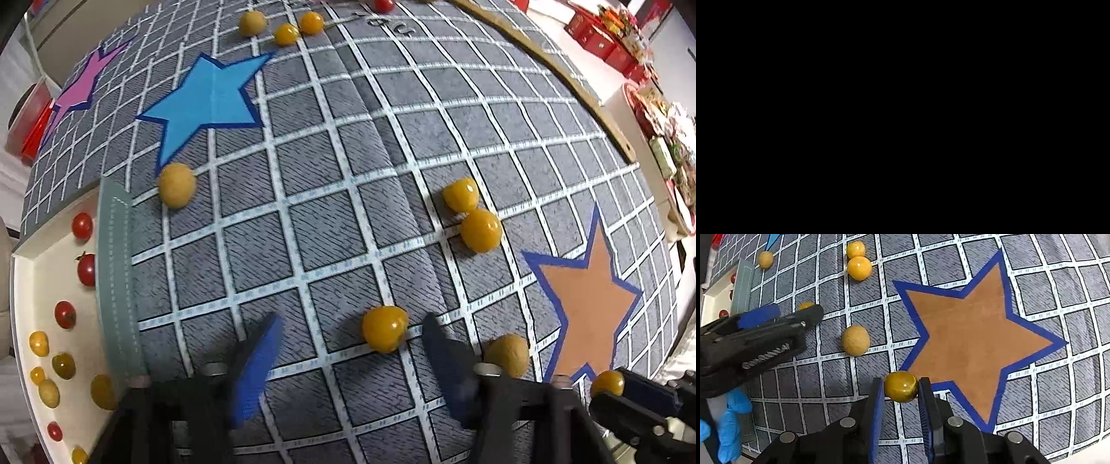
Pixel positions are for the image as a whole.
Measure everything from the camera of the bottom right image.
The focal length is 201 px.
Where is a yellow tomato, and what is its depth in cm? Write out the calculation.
Location: (901, 385)
Endpoints: (901, 370), (901, 402)
Size in the image = 402 - 370 = 32 px
Physical size ≈ 2.0 cm
Distance from the camera = focal length · physical size / size in the image = 201 · 2.0 / 32 = 12.6 cm
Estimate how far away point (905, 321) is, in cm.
17.2
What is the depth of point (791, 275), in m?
0.226
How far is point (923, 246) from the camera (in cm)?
17.8
